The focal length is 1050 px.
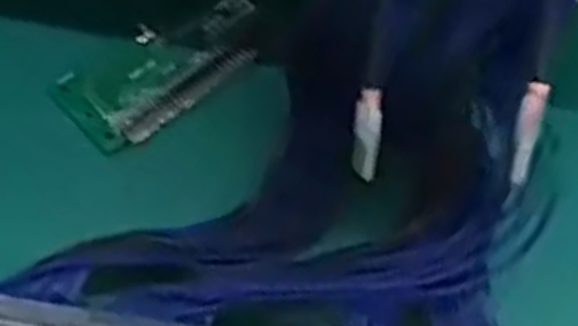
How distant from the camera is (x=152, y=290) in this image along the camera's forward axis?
35.6 centimetres

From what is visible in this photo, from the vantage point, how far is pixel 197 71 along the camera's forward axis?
1.339ft

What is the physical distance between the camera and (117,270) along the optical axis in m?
0.357

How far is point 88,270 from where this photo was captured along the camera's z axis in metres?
0.354

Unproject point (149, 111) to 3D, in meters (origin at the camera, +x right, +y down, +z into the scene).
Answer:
(-0.053, -0.020, 0.397)

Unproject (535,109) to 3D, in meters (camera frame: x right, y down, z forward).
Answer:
(0.054, -0.012, 0.237)

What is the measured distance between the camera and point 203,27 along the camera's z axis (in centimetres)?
41.7

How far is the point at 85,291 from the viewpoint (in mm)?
350

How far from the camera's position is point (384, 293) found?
14.26 inches

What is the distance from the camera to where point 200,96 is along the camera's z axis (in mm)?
402

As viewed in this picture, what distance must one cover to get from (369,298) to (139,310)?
0.258ft

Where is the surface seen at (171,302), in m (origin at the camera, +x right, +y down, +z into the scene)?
(-0.040, 0.048, 0.354)

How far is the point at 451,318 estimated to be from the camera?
35.9cm
